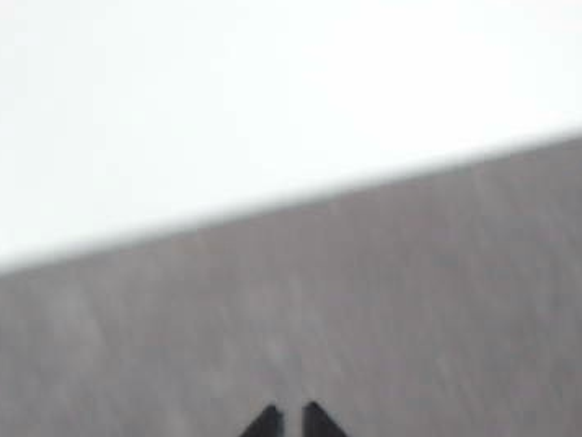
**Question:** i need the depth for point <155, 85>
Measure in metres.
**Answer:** 0.693 m

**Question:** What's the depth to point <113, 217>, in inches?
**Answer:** 29.4 in

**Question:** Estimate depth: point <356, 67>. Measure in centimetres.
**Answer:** 69.1 cm

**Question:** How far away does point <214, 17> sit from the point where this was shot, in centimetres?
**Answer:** 66.9 cm

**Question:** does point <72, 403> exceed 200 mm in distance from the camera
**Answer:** yes

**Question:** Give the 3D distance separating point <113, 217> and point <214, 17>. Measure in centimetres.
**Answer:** 22.6 cm

